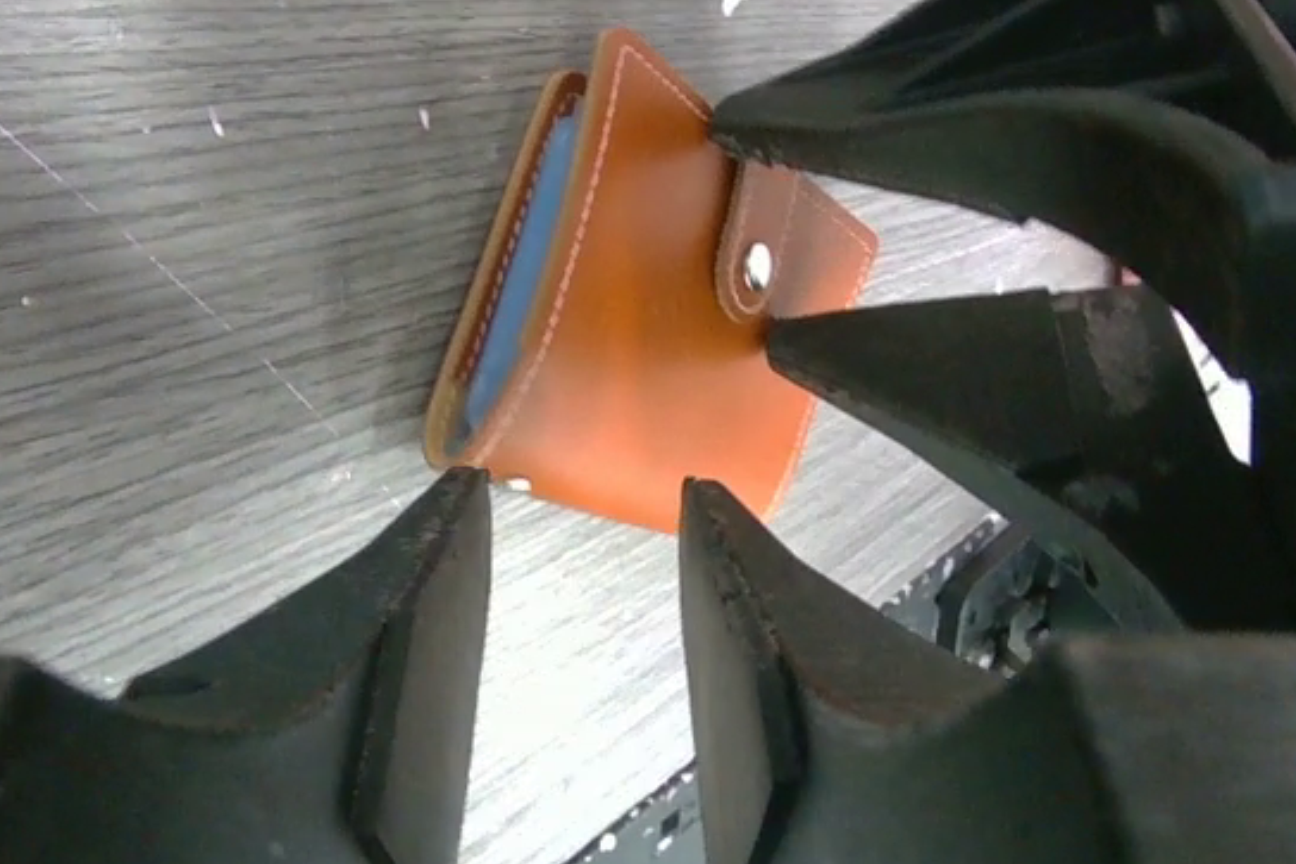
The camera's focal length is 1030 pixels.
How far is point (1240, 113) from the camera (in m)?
0.111
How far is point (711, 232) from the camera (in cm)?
19.7
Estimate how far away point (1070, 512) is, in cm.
15.9
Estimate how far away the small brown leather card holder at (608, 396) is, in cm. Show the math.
Actual size ≈ 7.1 cm
Edges: (583, 507), (717, 148)
Size in pixels = √((717 − 583)² + (507 − 148)²) = 383 px
Depth = focal length × actual size / size in pixels = 1030 × 7.1 / 383 = 19.1 cm
